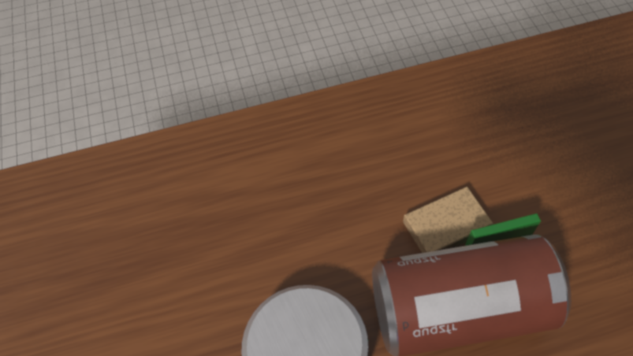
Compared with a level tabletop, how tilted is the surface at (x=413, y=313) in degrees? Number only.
27
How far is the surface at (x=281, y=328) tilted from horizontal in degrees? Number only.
0
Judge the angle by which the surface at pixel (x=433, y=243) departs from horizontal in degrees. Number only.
0
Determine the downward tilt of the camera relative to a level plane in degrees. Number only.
59
